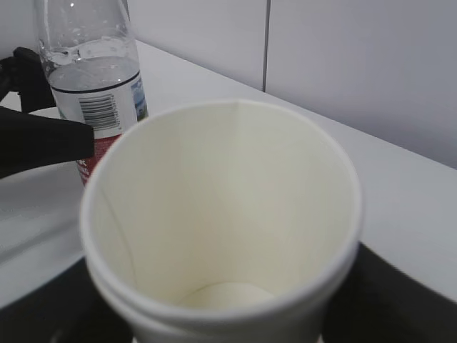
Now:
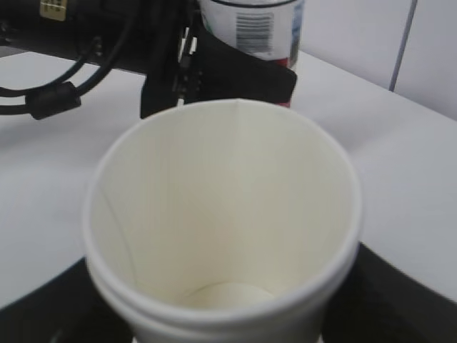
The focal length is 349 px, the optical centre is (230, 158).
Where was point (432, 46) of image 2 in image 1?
[287, 51]
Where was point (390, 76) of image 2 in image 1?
[265, 77]
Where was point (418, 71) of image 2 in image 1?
[281, 71]
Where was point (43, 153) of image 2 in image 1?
out of view
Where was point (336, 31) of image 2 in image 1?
[221, 43]
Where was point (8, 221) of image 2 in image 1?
out of view
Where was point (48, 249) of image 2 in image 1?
out of view
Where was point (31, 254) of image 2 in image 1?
out of view
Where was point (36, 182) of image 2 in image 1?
out of view
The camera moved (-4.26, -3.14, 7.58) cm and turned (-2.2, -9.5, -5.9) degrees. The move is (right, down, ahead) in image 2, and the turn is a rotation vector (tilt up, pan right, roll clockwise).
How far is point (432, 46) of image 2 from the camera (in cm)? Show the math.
Match in image 1: (287, 51)
Lens distortion: small
Corrected for the turn = (287, 51) rotated by (2.2, 9.5, 5.9) degrees = (362, 41)
Shift in x = 362 - 432 = -70 px
Pixels from centre = 362 - 230 = 132 px
Depth = (focal length * move right - pixels from centre * move ahead) / shift = (349 * (-4.26) - 132 * 7.58) / (-70) = (-1486.74 - 1000.56) / (-70) = -2487.3 / (-70) = 35.5 cm
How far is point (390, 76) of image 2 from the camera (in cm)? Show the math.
Match in image 1: (265, 77)
Lens distortion: small
Corrected for the turn = (265, 77) rotated by (2.2, 9.5, 5.9) degrees = (335, 67)
Shift in x = 335 - 390 = -55 px
Pixels from centre = 335 - 230 = 105 px
Depth = (focal length * move right - pixels from centre * move ahead) / shift = (349 * (-4.26) - 105 * 7.58) / (-55) = (-1486.74 - 795.9) / (-55) = -2282.64 / (-55) = 41.5 cm
